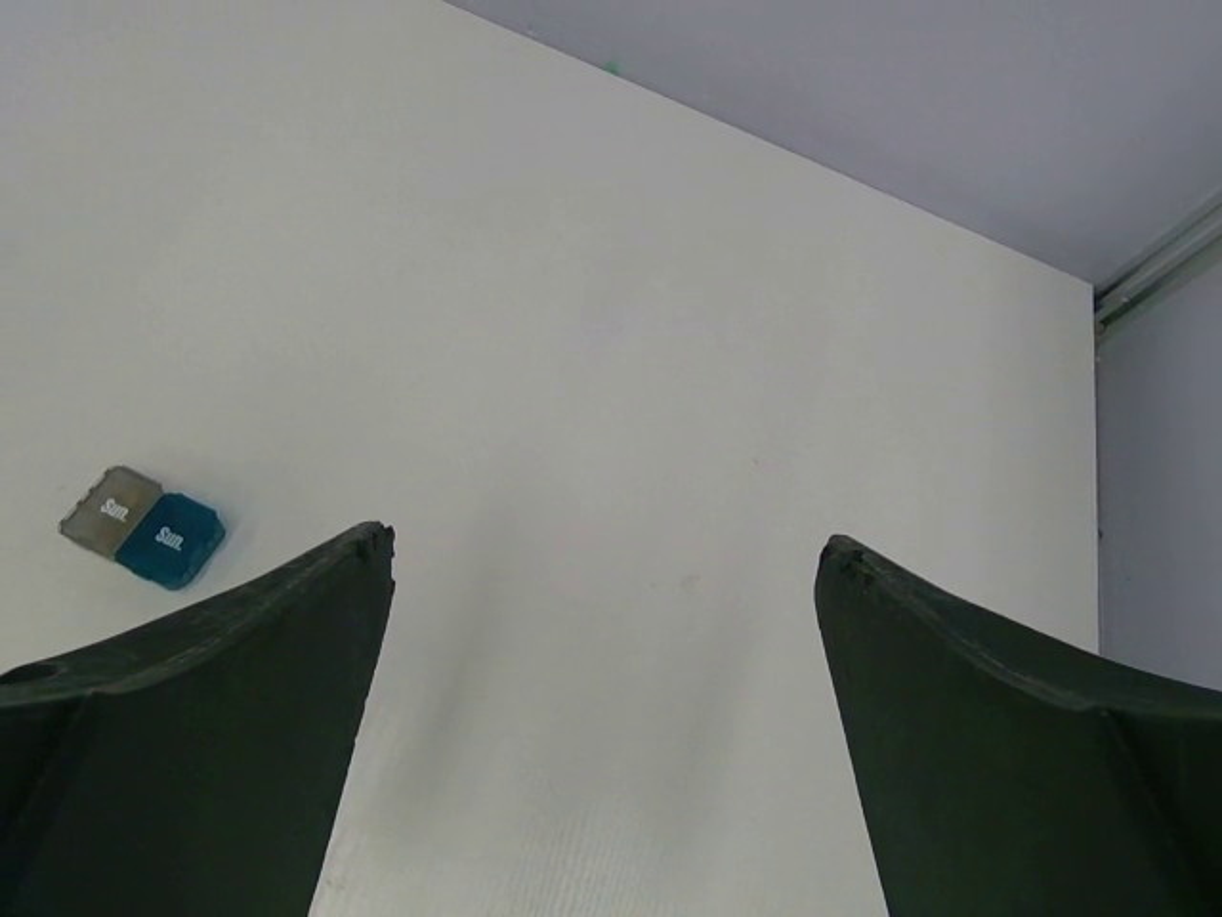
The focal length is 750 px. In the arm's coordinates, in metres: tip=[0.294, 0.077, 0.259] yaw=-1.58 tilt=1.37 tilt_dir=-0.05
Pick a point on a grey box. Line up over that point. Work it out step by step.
Grey box: at (100, 524)
Where the gripper would land: (499, 727)
Gap right in the image: about -0.188 m
Gap up in the image: about 0.075 m
Image right, in the arm's axes = (cos(yaw), sin(yaw)) = (cos(-1.58), sin(-1.58)) = (-0.009, -1.000)
Image up, in the arm's axes = (-sin(yaw), cos(yaw)) = (1.000, -0.009)
Move = gap right * image right + gap up * image up = -0.188 * (-0.009, -1.000) + 0.075 * (1.000, -0.009) = (0.077, 0.187) m
New position = tip + move = (0.294, 0.077) + (0.077, 0.187) = (0.371, 0.264) m
Distance to move = sqrt(0.077^2 + 0.187^2) = 0.202 m
Lined up before moving (within 0.02 m)? 0.202 >= 0.02, so no
